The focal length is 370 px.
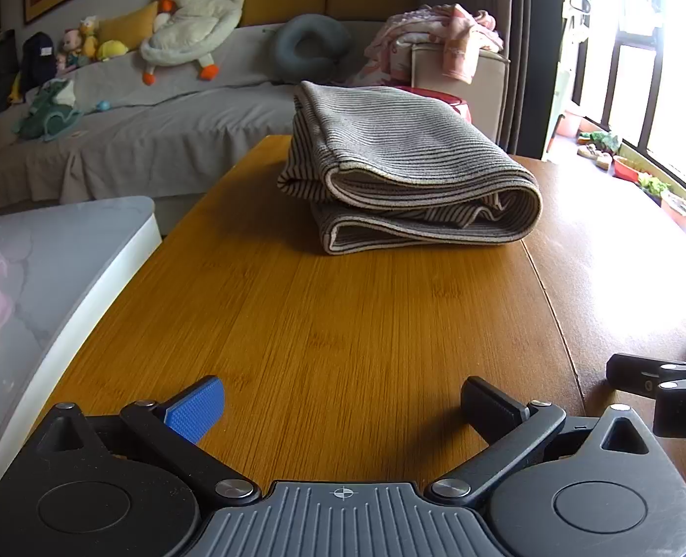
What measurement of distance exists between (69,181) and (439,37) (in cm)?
123.7

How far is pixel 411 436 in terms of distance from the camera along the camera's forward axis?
0.452 ft

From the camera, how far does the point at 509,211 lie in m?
0.25

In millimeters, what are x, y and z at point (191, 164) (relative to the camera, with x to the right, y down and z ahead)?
(-433, -329, 962)

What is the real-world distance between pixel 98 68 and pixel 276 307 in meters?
1.98

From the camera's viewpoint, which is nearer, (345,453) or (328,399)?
(345,453)

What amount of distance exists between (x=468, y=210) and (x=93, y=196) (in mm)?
1270

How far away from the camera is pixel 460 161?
0.749 feet

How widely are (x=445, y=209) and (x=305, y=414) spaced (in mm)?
158

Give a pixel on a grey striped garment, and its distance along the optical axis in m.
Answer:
(405, 175), 0.212 m

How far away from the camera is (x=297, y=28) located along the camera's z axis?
1.16 m

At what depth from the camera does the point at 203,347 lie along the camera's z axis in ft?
0.57

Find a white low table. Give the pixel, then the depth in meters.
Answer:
[45,293], 0.388 meters

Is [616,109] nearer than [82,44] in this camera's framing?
No

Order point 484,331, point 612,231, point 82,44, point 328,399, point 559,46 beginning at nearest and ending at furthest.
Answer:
point 328,399, point 484,331, point 612,231, point 559,46, point 82,44

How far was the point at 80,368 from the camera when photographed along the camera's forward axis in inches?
6.21

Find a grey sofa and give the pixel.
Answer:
[144, 116]

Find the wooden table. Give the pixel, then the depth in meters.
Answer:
(321, 312), 0.196 meters

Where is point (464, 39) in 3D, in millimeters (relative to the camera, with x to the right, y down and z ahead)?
(275, -545, 676)

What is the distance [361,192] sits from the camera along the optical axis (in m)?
0.21

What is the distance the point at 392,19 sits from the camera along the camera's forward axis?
82.7 cm
